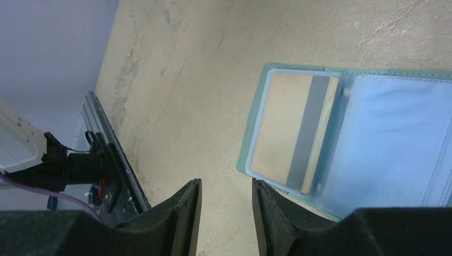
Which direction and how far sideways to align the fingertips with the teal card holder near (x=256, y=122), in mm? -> It comes to 27 mm to the right.
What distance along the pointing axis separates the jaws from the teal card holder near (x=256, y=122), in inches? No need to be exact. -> Approximately 3 in.
